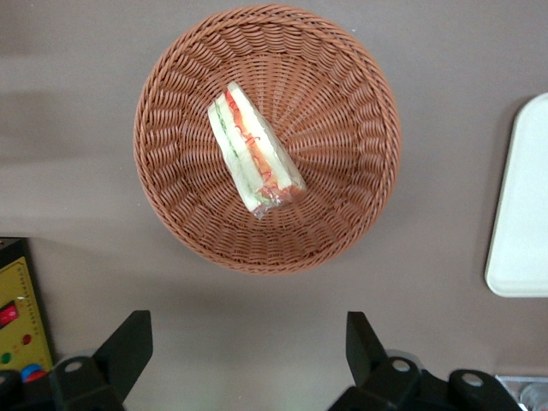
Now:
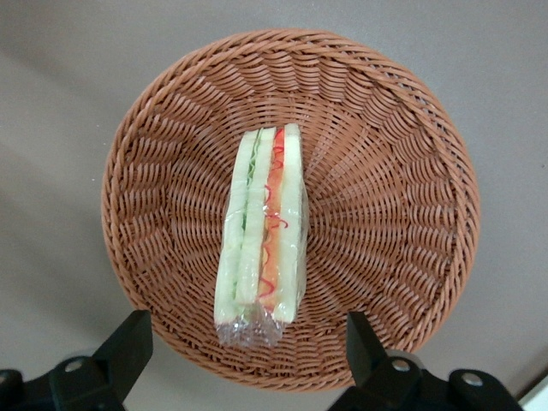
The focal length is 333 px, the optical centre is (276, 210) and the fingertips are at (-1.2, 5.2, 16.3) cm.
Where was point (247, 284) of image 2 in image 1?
[255, 180]
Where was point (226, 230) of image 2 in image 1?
[227, 163]
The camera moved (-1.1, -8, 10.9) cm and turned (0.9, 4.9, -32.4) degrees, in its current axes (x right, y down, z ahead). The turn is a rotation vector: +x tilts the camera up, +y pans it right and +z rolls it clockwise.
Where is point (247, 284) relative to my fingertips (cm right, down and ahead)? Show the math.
Same point in image 1: (255, 180)
Lens distortion: small
Without the rotation = (255, 180) rotated by (-0.9, -4.9, 32.4) degrees = (246, 170)
Shift in y = 170 - 284 = -114 px
Pixels from centre = 170 - 210 = -40 px
Depth = (focal length · move down - pixels from centre · move ahead) / shift = (333 · (-8) - (-40) · 10.9) / (-114) = (-2664 - (-436)) / (-114) = -2228 / (-114) = 19.5 cm
Right of the camera = (x - centre x) · depth / focal length = (247 - 276) · 19.5 / 333 = -1.7 cm
Down from the camera = (y - centre y) · depth / focal length = (284 - 210) · 19.5 / 333 = 4.3 cm
Offset = (right, down, depth) - fingertips = (-1.7, 4.3, 19.5) - (-1.2, 5.2, 16.3) = (-0.5, -0.9, 3.2) cm
Between the fingers? no
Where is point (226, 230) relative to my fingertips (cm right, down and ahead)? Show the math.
Same point in image 1: (227, 163)
Lens distortion: small
Without the rotation = (227, 163) rotated by (-0.9, -4.9, 32.4) degrees = (231, 141)
Shift in y = 141 - 230 = -89 px
Pixels from centre = 141 - 210 = -69 px
Depth = (focal length · move down - pixels from centre · move ahead) / shift = (333 · (-8) - (-69) · 10.9) / (-89) = (-2664 - (-752.1)) / (-89) = -1911.9 / (-89) = 21.5 cm
Right of the camera = (x - centre x) · depth / focal length = (226 - 276) · 21.5 / 333 = -3.2 cm
Down from the camera = (y - centre y) · depth / focal length = (230 - 210) · 21.5 / 333 = 1.3 cm
Offset = (right, down, depth) - fingertips = (-3.2, 1.3, 21.5) - (-1.2, 5.2, 16.3) = (-2.0, -3.9, 5.2) cm
Between the fingers? no
